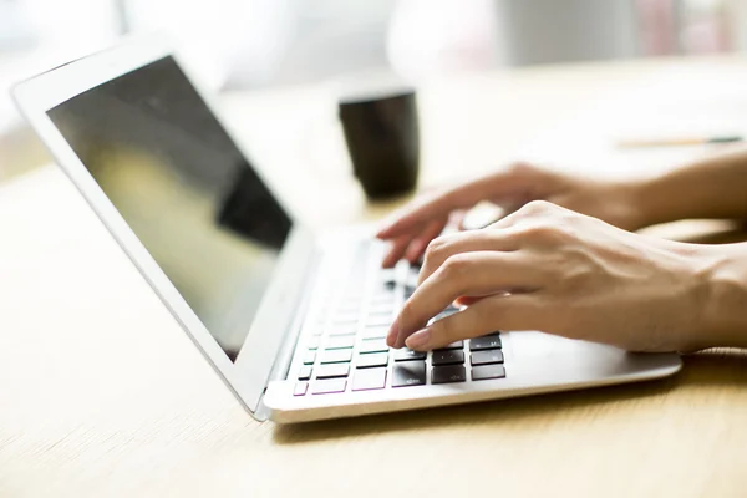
Prompt: Give me the direct distance from the pencil at <679, 141> to the black mug at <382, 142>.
Response: About 23.9 cm

Prompt: Find the true width of the pencil at <679, 141>.
Response: About 0.7 cm

Prompt: How long is the black mug at <382, 142>, measured along its longest visible side?
Response: About 8.2 cm

Prompt: Which is the more distant of the laptop keyboard at <364, 338> and the pencil at <679, 141>?
Response: The pencil

Prompt: Depth of the black mug at <382, 142> from the viewer?
Response: About 100.5 cm

